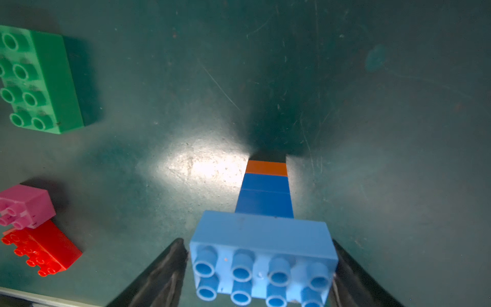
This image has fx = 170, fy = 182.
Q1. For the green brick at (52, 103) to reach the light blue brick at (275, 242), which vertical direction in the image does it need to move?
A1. down

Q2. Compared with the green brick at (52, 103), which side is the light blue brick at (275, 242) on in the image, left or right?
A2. right

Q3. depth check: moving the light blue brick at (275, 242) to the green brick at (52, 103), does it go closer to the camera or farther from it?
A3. farther

